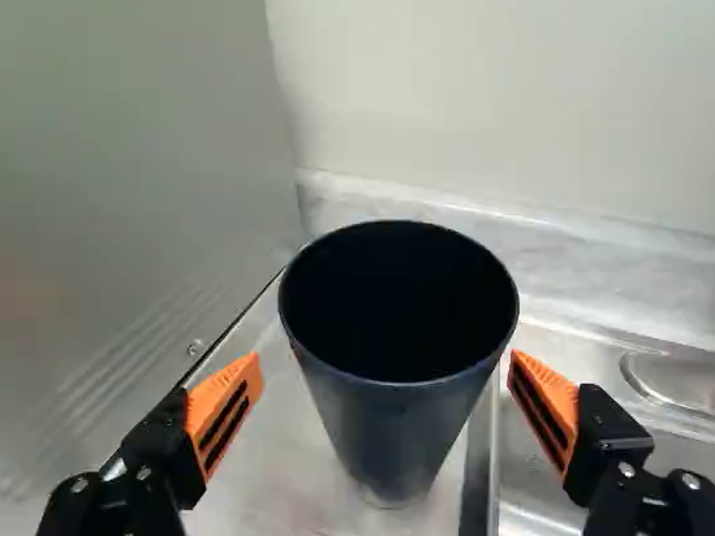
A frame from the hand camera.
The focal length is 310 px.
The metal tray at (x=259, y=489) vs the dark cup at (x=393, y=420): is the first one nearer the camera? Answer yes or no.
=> no
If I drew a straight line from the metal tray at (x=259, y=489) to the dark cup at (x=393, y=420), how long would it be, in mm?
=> ~168 mm
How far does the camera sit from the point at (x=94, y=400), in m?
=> ~0.189 m
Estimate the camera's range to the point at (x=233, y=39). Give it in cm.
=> ~23.3 cm
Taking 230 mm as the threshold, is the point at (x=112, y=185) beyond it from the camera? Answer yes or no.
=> no
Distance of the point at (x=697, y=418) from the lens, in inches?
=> ~8.8 in
